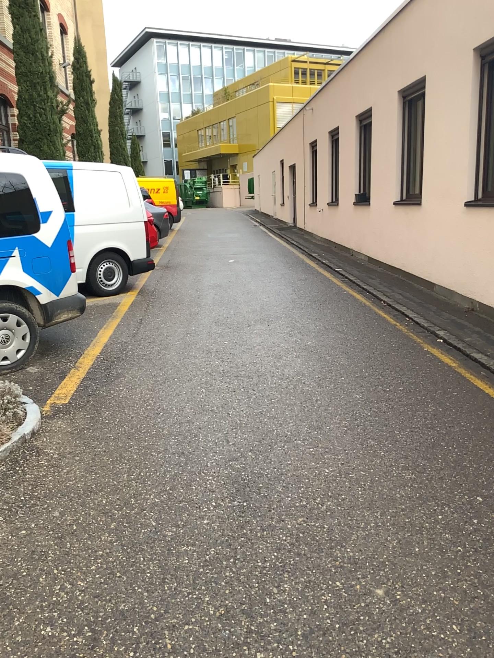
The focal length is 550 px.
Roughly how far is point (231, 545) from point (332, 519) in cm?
50

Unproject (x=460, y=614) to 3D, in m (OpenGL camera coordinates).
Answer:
(0.79, -1.08, -2.01)

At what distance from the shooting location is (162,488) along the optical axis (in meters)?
2.85

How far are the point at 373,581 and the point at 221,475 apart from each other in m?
1.05

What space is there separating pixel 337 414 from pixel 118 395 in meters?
1.61

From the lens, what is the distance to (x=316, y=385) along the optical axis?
14.1ft

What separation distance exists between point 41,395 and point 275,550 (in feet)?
7.94

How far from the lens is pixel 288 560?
2293 millimetres

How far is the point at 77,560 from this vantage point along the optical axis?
2311 millimetres

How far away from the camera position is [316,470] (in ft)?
9.89

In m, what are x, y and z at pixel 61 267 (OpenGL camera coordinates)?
(-1.68, 0.50, -4.97)

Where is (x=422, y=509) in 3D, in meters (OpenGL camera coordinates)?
(0.85, -0.91, -2.65)

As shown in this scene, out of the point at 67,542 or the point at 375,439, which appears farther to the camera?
the point at 375,439

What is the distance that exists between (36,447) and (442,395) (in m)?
2.84

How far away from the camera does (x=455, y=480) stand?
2.89 m

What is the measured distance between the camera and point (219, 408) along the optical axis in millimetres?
3834

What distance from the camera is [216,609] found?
204cm

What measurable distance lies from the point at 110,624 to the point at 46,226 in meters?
3.76

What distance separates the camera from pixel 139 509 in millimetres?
2672
